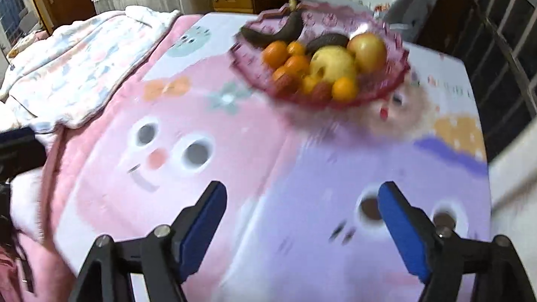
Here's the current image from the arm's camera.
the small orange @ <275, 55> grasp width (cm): 4.3
